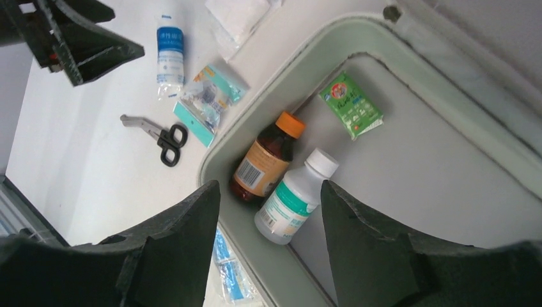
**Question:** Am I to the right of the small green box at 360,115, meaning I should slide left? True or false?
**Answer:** False.

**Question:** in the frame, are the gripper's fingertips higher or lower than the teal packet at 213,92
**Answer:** In the frame, the gripper's fingertips appear lower than the teal packet at 213,92.

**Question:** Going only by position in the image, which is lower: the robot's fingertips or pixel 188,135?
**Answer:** In the image, the robot's fingertips appear lower than pixel 188,135.

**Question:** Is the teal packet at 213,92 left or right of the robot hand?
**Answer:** Left, no doubt.

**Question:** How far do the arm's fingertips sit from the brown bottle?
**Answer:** The brown bottle is 128 mm away.

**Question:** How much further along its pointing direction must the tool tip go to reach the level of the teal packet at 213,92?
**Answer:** Looks like 198 mm.

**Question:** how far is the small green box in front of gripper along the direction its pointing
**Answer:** Estimated 107 mm.

